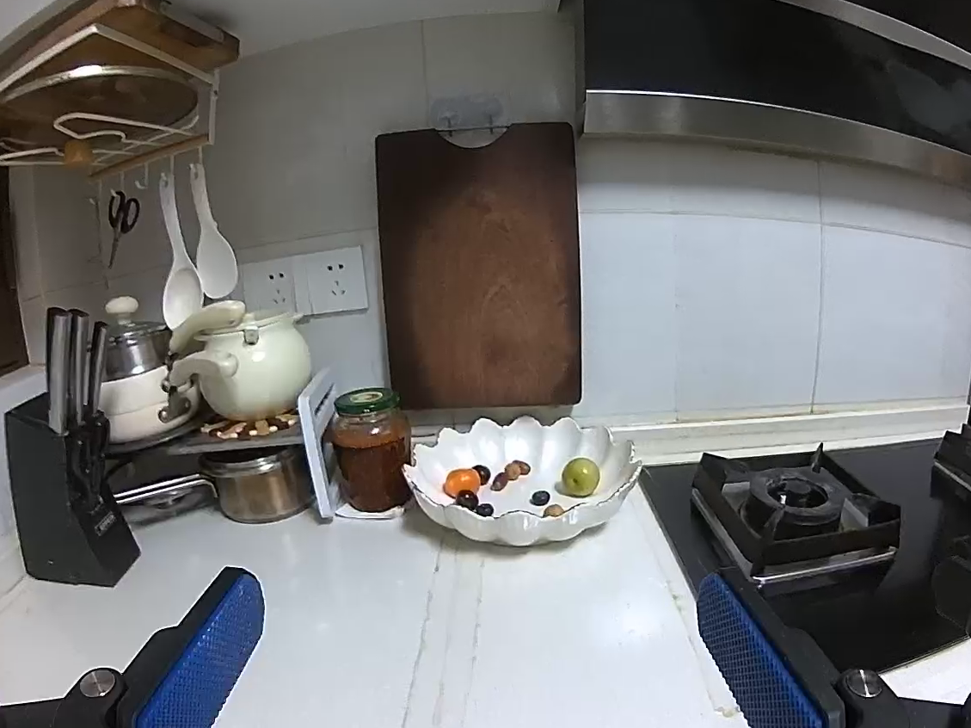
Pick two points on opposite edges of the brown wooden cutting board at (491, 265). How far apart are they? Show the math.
Real size ≈ 26.7 cm
Opposite edges: (381, 271), (579, 262)
Apparent size = √((579 - 381)² + (271 - 262)²) = 198 px
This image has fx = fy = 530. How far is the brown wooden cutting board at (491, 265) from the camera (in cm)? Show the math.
Distance from the camera = focal length × real size / apparent size = 530 × 26.7 / 198 = 71.5 cm
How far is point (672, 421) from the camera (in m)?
0.779
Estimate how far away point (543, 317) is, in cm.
70.3
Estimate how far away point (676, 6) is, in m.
0.432
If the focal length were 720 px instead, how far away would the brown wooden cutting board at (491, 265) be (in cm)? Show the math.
Distance from the camera = focal length × real size / apparent size = 720 × 26.7 / 198 = 97.1 cm
